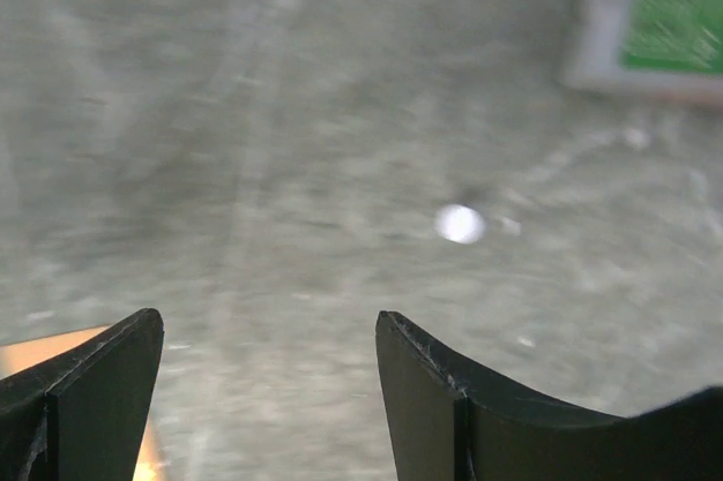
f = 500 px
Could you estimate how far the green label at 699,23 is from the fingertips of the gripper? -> 22.3 centimetres
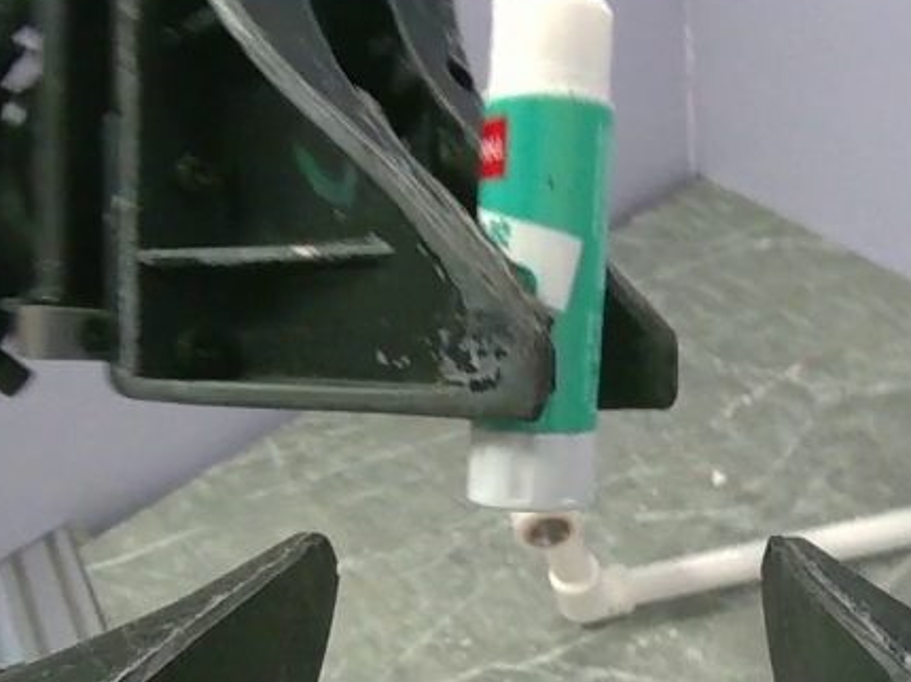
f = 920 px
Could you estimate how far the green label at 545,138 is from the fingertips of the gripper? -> 6.4 centimetres
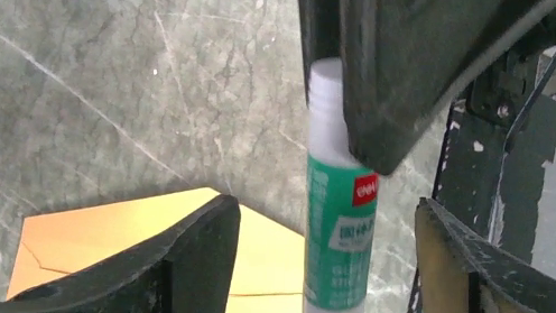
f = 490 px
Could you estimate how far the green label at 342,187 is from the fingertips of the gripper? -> 3.3 centimetres
